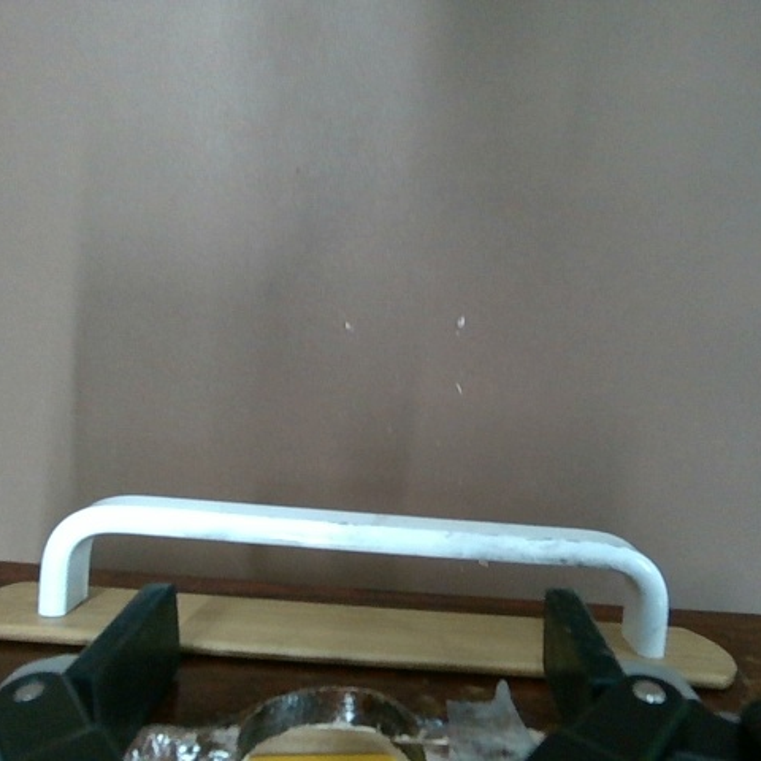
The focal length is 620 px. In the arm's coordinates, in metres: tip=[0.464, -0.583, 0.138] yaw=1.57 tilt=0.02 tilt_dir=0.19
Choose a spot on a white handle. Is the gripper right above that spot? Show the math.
White handle: at (349, 535)
Spot straight below the gripper: (380, 476)
Error right in the image ≈ -0.004 m
Error up in the image ≈ 0.018 m, ignoring height (the point only appears below the landing spot because of the viewpoint)
Image right, in the arm's axes = (cos(yaw), sin(yaw)) = (cos(1.57), sin(1.57)) = (0.001, 1.000)
Image up, in the arm's axes = (-sin(yaw), cos(yaw)) = (-1.000, 0.001)
Move = error right × image right + error up × image up = -0.004 × (0.001, 1.000) + 0.018 × (-1.000, 0.001) = (-0.018, -0.004) m
Goal = tip + move = (0.464, -0.583) + (-0.018, -0.004) = (0.446, -0.587) m
Length of the move = √((-0.018)² + (-0.004)²) = 0.018 m
Lined up (within 0.02 m)? 0.018 < 0.02, so yes
